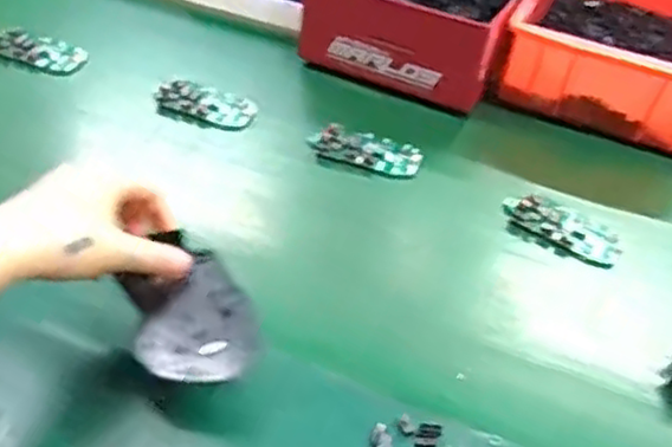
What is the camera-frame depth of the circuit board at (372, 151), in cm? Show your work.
Edges: (310, 136), (420, 168)
Actual size across the line of sight ≈ 10.2 cm
Size in pixels = √((420 − 310)² + (168 − 136)²) = 115 px
Focal length ≈ 790 px
Depth = focal length × actual size / size in pixels = 790 × 10.2 / 115 = 70.1 cm
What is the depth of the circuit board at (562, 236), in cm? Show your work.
Edges: (503, 201), (618, 260)
Actual size across the line of sight ≈ 10.6 cm
Size in pixels = √((618 − 503)² + (260 − 201)²) = 129 px
Depth = focal length × actual size / size in pixels = 790 × 10.6 / 129 = 64.9 cm
